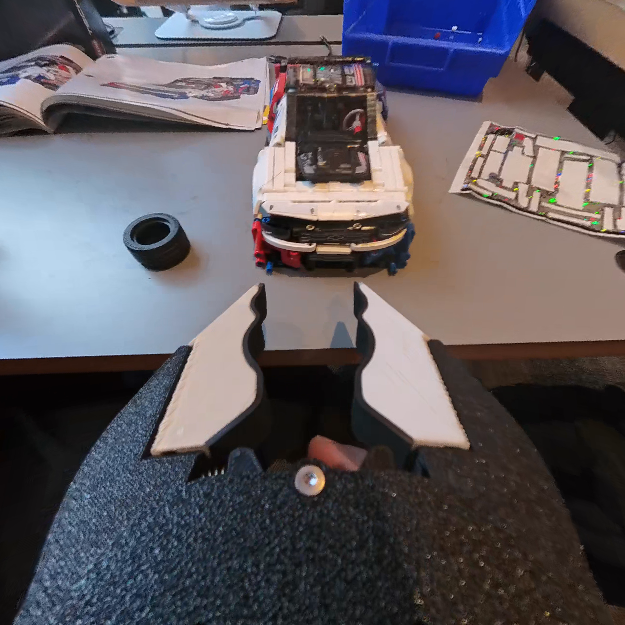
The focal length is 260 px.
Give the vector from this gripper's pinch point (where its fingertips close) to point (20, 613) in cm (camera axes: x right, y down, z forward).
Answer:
(-4.4, 5.9, -11.3)

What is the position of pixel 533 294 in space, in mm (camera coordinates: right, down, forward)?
(167, -13, 198)

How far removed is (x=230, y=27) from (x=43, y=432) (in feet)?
2.325

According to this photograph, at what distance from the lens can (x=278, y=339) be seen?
181 millimetres

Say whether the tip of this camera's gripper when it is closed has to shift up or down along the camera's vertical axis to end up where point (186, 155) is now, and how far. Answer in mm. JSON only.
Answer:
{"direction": "up", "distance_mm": 162}

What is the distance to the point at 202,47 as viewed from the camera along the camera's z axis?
462mm

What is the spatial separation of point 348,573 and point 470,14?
2.510 ft

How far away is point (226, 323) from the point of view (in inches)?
4.05

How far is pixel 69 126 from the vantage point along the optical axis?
12.82 inches

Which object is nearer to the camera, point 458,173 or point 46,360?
point 46,360

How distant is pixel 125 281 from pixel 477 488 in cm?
24.5

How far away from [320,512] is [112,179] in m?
0.354

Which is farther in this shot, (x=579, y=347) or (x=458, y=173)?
(x=458, y=173)

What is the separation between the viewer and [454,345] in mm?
179

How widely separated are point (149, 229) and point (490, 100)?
45.6cm

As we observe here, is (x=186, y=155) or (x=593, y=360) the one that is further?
(x=593, y=360)

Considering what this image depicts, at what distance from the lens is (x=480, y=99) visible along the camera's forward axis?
1.172 ft

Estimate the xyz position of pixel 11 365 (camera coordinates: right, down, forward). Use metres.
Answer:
(-0.207, 0.036, 0.180)

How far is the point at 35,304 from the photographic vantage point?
0.643ft

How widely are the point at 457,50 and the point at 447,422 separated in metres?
0.449

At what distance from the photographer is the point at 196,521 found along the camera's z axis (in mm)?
46

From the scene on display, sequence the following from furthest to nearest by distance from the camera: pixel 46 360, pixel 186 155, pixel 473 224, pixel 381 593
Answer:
pixel 186 155 > pixel 473 224 > pixel 46 360 > pixel 381 593

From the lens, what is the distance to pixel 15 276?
0.209m

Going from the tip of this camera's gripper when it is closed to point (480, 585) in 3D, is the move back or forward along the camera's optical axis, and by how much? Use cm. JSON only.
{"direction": "back", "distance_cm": 11.3}

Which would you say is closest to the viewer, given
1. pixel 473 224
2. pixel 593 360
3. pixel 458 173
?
pixel 473 224

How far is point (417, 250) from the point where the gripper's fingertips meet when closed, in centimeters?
11.9

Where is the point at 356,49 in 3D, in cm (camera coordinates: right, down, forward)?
(5.9, -35.1, 34.9)
